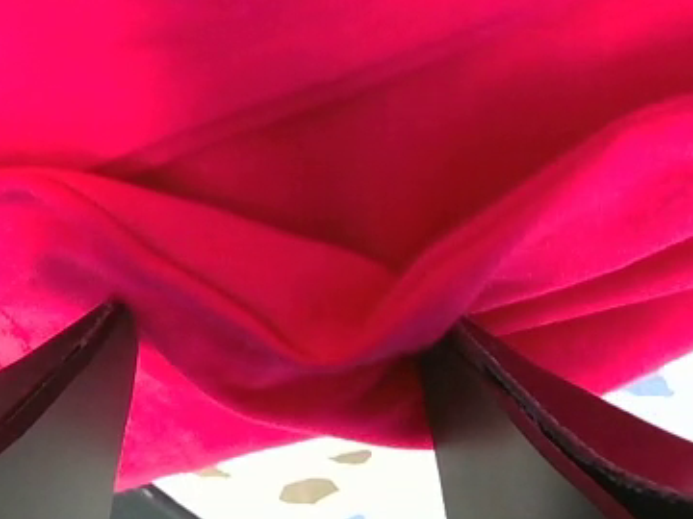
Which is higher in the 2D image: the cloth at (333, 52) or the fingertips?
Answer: The cloth at (333, 52).
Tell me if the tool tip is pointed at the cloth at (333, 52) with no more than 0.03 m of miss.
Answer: No.
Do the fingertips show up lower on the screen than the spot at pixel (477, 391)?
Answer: No.
